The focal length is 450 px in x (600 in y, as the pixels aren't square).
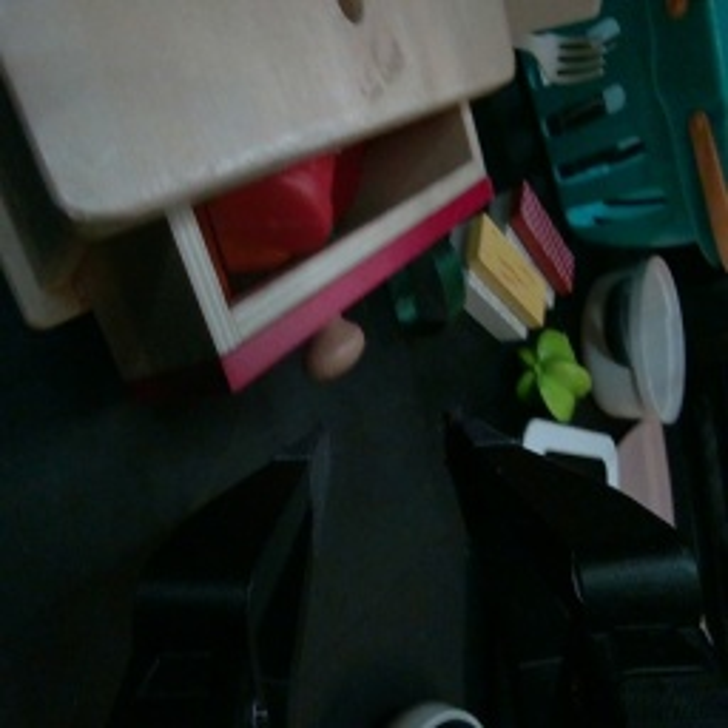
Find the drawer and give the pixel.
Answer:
(271,89)

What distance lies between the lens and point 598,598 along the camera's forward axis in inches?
2.80

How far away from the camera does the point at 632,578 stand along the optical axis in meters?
0.072

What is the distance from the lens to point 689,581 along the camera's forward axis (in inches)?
2.83

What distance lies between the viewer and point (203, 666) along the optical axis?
0.068 m

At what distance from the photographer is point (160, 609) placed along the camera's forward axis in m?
0.069

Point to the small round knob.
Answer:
(339, 351)

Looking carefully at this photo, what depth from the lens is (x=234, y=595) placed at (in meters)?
0.069
